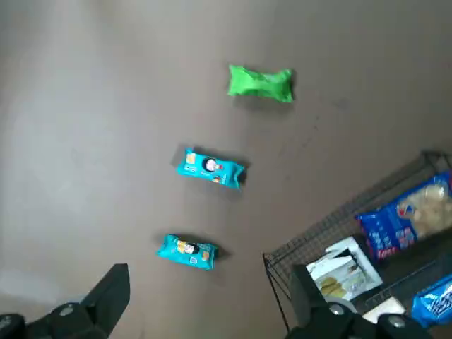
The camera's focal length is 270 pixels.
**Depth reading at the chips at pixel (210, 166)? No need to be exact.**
21 in

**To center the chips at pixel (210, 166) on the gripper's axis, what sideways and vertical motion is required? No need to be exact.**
1 in left / 1 in up

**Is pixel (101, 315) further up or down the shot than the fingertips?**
down

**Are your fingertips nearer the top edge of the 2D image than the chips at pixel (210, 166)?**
no

